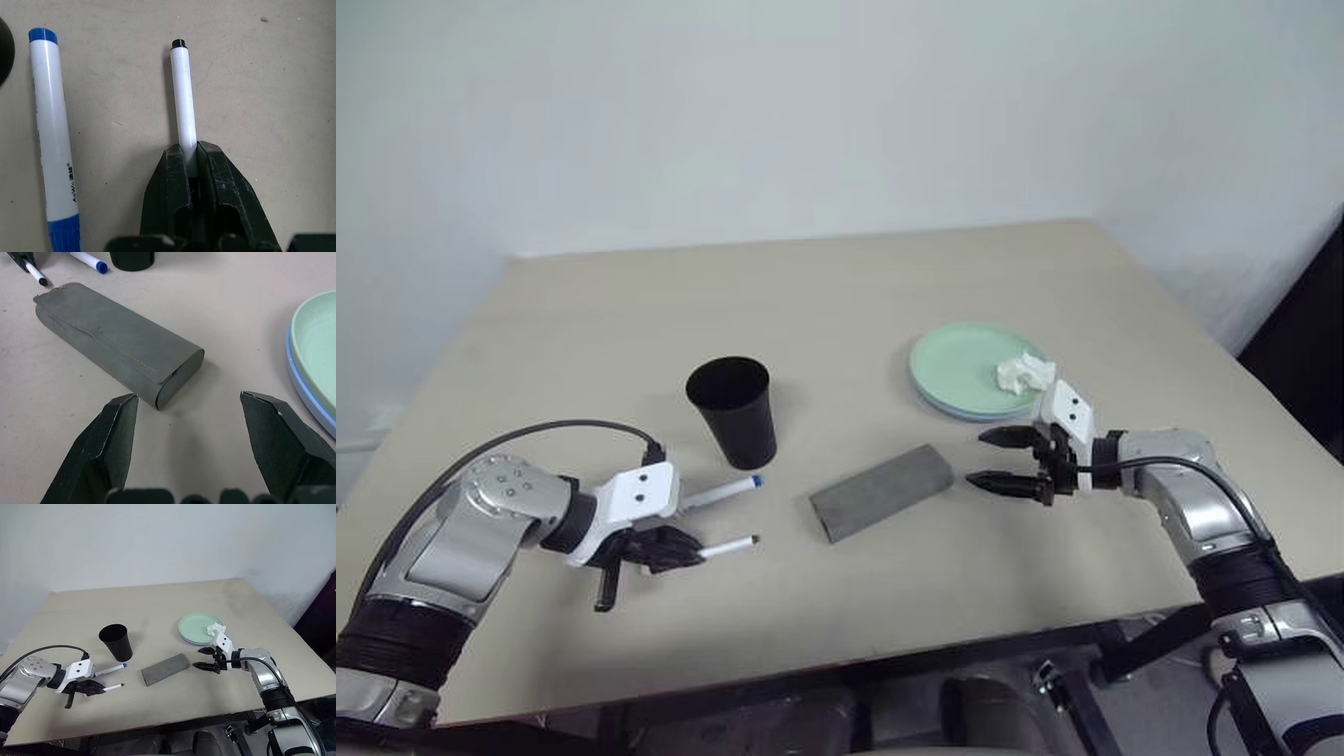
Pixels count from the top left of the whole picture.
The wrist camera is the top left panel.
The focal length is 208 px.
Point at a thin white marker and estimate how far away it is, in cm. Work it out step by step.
Location: (183, 105)
Opposite edges: (178, 39), (191, 177)
Size in pixels = √((191 - 178)² + (177 - 39)²) = 139 px
True size ≈ 6.8 cm
Depth = focal length × true size / size in pixels = 208 × 6.8 / 139 = 10.2 cm
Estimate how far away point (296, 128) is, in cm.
10.8
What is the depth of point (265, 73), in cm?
11.4
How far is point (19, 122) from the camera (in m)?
0.096
